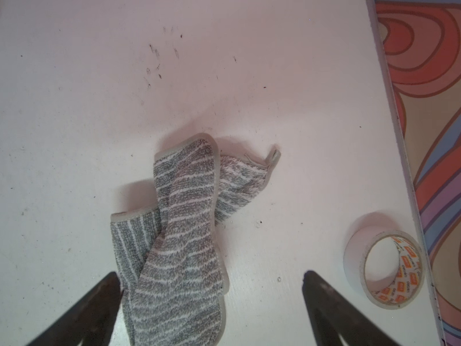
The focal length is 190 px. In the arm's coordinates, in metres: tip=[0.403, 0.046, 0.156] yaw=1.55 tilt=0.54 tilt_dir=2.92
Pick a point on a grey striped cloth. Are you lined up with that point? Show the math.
Grey striped cloth: pixel (171, 265)
Going straight down, the gripper lands at: (200, 234)
Error right in the image ≈ -0.027 m
Error up in the image ≈ -0.028 m
Image right, in the arm's axes = (cos(yaw), sin(yaw)) = (cos(1.55), sin(1.55)) = (0.021, 1.000)
Image up, in the arm's axes = (-sin(yaw), cos(yaw)) = (-1.000, 0.021)
Move = error right × image right + error up × image up = -0.027 × (0.021, 1.000) + (-0.028) × (-1.000, 0.021) = (0.027, -0.028) m
Target = tip + move = (0.403, 0.046) + (0.027, -0.028) = (0.430, 0.018) m
Distance to move = √(0.027² + (-0.028)²) = 0.039 m
Lined up (within 0.02 m)? 0.039 ≥ 0.02, so no
